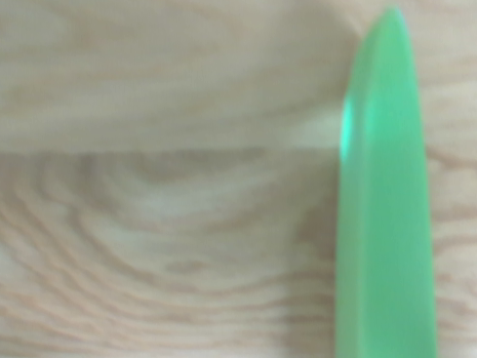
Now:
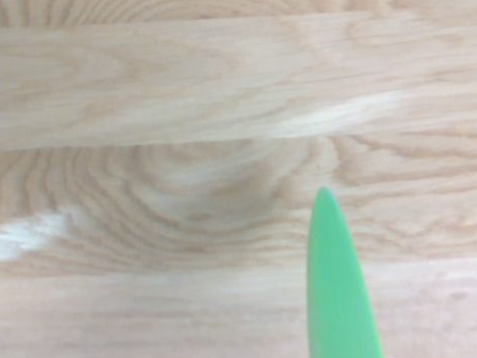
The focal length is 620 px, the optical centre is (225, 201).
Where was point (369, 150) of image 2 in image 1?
[443, 169]
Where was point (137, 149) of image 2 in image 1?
[91, 158]
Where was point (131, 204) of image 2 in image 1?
[81, 246]
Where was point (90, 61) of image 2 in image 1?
[19, 20]
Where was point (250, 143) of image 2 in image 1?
[264, 154]
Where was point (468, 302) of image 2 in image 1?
out of view
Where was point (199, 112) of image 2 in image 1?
[187, 105]
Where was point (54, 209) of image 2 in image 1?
out of view
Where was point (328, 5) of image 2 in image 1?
out of view
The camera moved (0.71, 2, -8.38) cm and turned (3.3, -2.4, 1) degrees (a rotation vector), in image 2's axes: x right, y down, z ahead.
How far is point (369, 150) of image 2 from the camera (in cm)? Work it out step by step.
Same point in image 1: (443, 169)
Lens distortion: small
With the camera's turn undone = (443, 169) rotated by (-3.3, 2.4, -1) degrees = (472, 200)
Disparity in x = 472 - 369 = 103 px
Pixels from centre = 472 - 225 = 247 px
Depth = (focal length * move right - pixels from centre * move ahead) / disparity = (620 * 0.71 - 247 * (-8.38)) / 103 = (440.2 - (-2069.86)) / 103 = 2510.06 / 103 = 24.4 cm
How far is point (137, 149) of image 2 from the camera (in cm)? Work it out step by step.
Same point in image 1: (91, 158)
Lens distortion: small
With the camera's turn undone = (91, 158) rotated by (-3.3, 2.4, -1) degrees = (118, 196)
Disparity in y = 196 - 149 = 47 px
Pixels from centre = 196 - 201 = -5 px
Depth = (focal length * move down - pixels from centre * move ahead) / disparity = (620 * 2 - (-5) * (-8.38)) / 47 = (1240 - 41.9) / 47 = 1198.1 / 47 = 25.5 cm
